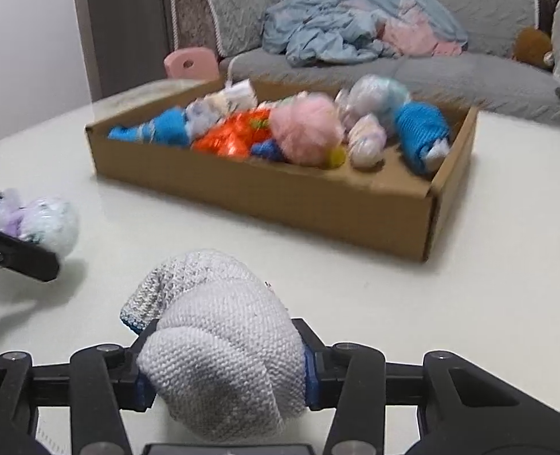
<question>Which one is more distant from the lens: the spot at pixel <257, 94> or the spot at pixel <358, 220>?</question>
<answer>the spot at pixel <257, 94></answer>
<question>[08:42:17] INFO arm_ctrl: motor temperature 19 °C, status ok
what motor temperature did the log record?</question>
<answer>19 °c</answer>
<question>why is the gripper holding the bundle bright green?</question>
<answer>the gripper holding the bundle is actually black, not green.</answer>
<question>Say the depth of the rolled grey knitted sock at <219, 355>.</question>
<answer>9.3 cm</answer>
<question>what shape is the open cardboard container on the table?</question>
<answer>a shallow rectangle</answer>
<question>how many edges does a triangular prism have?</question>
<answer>a triangular prism has nine edges.</answer>
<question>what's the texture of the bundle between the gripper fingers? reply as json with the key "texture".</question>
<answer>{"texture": "knitted"}</answer>
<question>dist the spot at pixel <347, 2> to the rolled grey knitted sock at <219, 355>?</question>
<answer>157.6 cm</answer>
